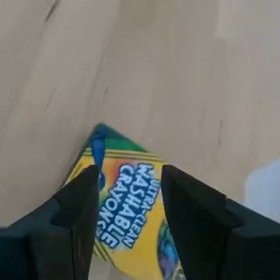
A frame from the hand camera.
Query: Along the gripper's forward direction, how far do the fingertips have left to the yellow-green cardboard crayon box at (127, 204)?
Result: 27 mm
